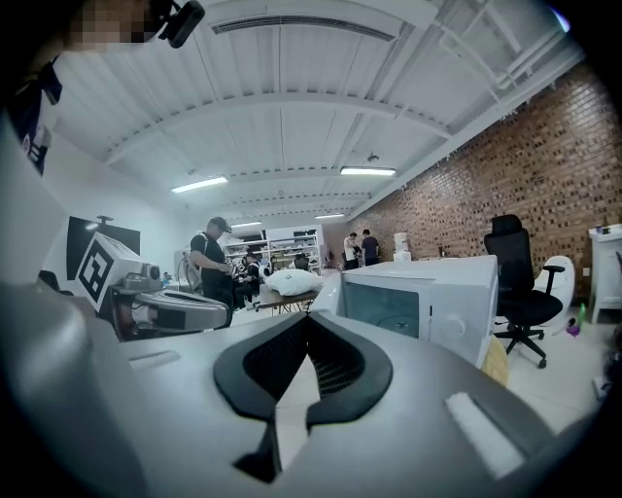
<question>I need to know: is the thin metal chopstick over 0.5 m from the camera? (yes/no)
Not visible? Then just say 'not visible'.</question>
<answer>not visible</answer>
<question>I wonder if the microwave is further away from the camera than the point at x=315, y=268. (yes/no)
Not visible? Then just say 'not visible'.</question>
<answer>No.</answer>
